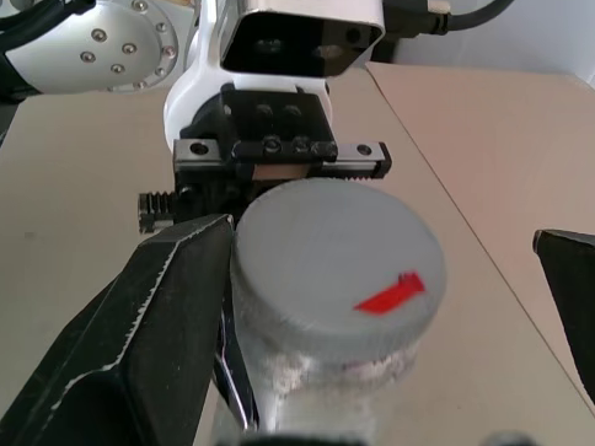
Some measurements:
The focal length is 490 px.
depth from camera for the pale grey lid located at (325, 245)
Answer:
11 centimetres
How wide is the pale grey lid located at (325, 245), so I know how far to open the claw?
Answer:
4 centimetres
